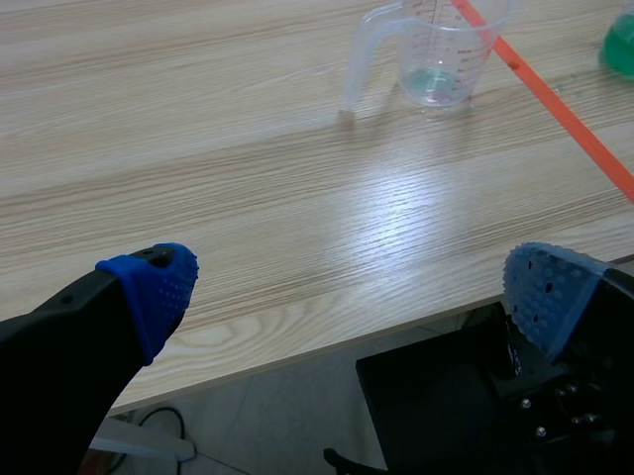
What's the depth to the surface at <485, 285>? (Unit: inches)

10.8 inches

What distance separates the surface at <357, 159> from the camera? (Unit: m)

0.337 metres

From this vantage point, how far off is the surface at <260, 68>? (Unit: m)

0.406 metres

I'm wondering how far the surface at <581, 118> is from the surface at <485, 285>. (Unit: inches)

8.2 inches

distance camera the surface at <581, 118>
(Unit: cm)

35.5 centimetres

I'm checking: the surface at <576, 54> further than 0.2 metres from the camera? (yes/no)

yes

